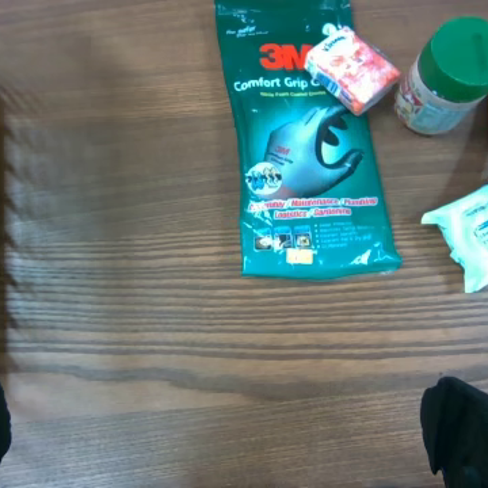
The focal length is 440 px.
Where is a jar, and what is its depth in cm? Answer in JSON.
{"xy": [462, 61], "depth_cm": 34.6}
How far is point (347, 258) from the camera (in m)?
0.38
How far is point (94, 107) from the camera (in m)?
0.44
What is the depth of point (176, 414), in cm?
36.5
